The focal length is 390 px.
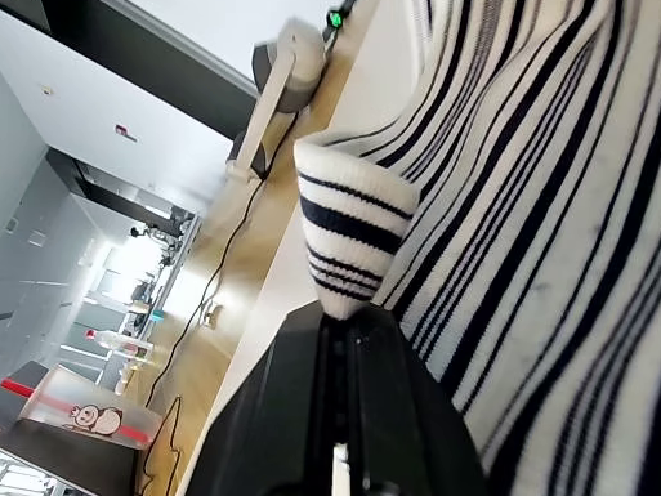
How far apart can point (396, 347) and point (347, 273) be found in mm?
16

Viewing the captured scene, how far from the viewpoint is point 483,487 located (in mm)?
50

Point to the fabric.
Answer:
[356, 250]

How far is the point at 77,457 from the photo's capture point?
523 mm

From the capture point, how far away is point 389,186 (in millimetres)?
68

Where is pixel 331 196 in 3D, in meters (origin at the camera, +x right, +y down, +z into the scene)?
(0.000, -0.009, 0.069)

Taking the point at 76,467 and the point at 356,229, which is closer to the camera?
the point at 356,229

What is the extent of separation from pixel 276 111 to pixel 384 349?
644mm

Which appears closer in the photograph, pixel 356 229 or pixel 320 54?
pixel 356 229

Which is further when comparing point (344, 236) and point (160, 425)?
point (160, 425)

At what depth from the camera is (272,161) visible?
737mm

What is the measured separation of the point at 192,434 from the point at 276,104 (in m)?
0.484

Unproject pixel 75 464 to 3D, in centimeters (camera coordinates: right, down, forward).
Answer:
(-34.1, 29.0, 51.3)

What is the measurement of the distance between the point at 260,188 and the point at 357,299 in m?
0.682

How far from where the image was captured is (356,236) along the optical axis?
0.070 metres

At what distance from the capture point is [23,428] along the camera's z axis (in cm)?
50.3

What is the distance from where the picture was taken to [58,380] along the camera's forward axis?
560 millimetres

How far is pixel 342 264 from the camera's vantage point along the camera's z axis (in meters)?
0.072
